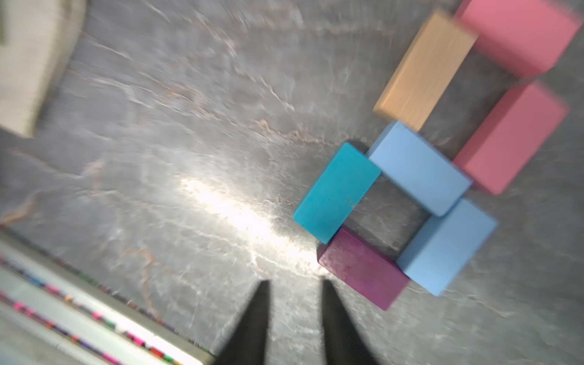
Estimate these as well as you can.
The camera sees the tan block at (x=425, y=69) at a depth of 124 millimeters.
The distance between the lens and the teal block at (x=336, y=192) is 135 millimeters.
The straight-line distance between the tan block at (x=425, y=69) and the teal block at (x=336, y=192) is 88 millimeters.
Taking depth into account, point (x=397, y=215) and the purple block at (x=363, y=268) are 44 millimeters apart.
Measured from the camera, the purple block at (x=363, y=268) is 142 millimeters away.
From the pink block at (x=518, y=35) to point (x=338, y=49) it is 103 millimeters.
The camera sees the pink block at (x=518, y=35) at a depth of 119 millimeters.
